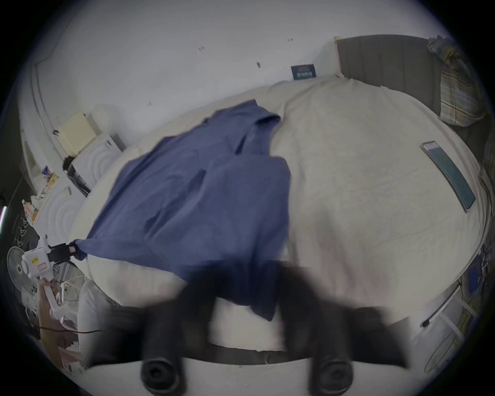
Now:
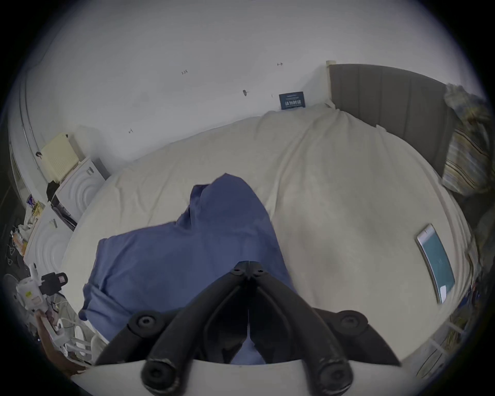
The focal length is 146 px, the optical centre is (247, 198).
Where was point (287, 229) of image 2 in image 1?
[294, 129]
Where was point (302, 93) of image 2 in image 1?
[312, 65]
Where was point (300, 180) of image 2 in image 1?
[306, 107]
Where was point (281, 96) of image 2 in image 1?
[293, 68]
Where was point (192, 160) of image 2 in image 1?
[209, 113]
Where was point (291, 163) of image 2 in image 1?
[298, 100]
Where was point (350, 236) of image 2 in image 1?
[354, 133]
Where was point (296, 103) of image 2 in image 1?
[308, 74]
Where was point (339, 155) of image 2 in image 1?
[342, 96]
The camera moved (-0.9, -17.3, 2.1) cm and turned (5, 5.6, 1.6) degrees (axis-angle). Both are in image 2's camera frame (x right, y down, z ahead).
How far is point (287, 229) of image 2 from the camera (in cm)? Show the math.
Match in image 1: (294, 129)
Lens distortion: too large to triangulate
Depth ≈ 26.0 cm
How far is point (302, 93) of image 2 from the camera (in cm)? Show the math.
Match in image 1: (312, 65)
Lens distortion: too large to triangulate
Depth ≈ 79.7 cm
